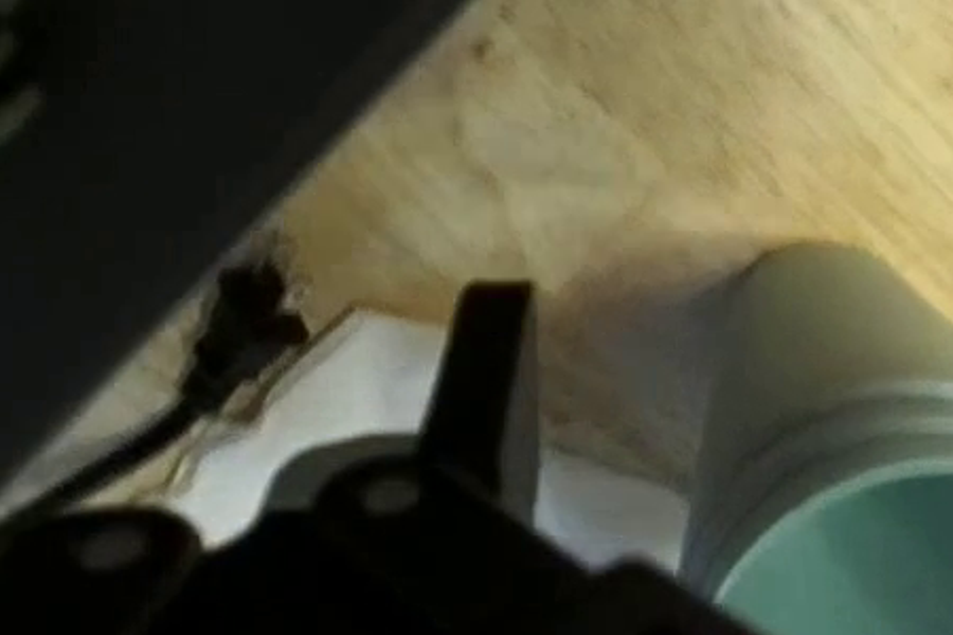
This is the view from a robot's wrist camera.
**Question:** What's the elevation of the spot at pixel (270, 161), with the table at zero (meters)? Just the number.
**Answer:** 0.206

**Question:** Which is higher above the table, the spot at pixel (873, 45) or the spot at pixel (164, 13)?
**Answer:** spot at pixel (164, 13)

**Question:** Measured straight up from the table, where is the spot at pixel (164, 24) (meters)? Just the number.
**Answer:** 0.207

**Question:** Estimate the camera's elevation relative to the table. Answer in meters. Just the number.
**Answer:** 0.392

